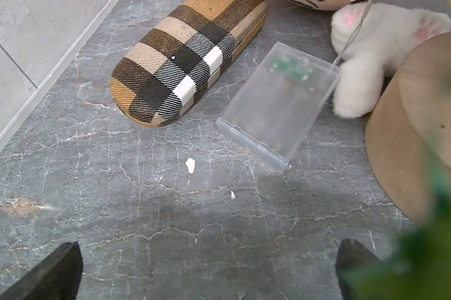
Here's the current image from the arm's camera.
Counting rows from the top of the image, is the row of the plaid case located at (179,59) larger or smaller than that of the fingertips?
The row number is smaller for the plaid case located at (179,59).

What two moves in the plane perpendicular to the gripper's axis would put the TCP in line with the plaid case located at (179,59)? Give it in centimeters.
The gripper should go 2.1 centimetres left and 3.4 centimetres up.

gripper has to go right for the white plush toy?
Yes.

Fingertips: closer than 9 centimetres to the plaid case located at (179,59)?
No.

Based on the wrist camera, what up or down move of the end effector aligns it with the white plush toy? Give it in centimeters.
5.4 centimetres up.

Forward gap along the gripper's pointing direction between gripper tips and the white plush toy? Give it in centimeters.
It's 12.3 centimetres.

